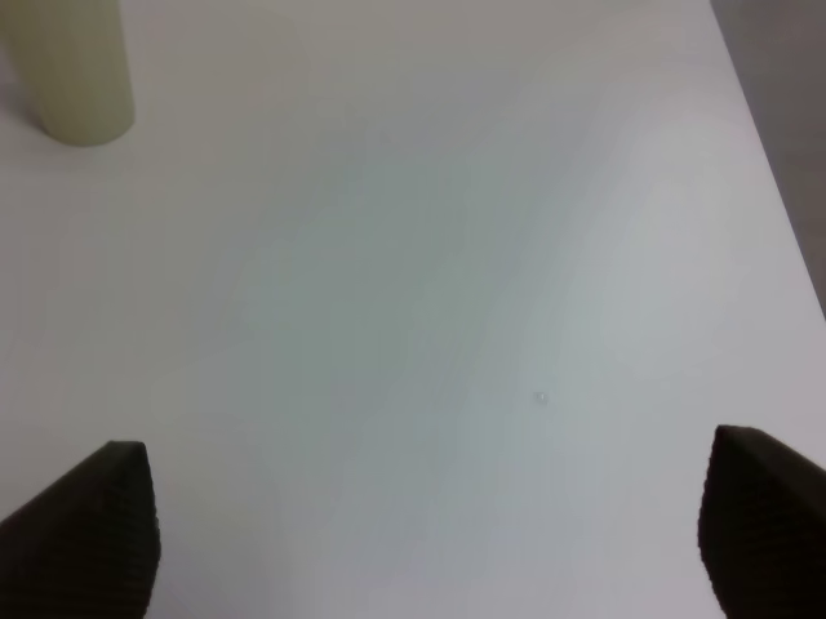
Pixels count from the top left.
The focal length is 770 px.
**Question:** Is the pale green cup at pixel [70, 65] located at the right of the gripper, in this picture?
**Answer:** Nope

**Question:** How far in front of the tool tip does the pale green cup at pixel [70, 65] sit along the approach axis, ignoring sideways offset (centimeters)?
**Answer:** Roughly 33.2 cm

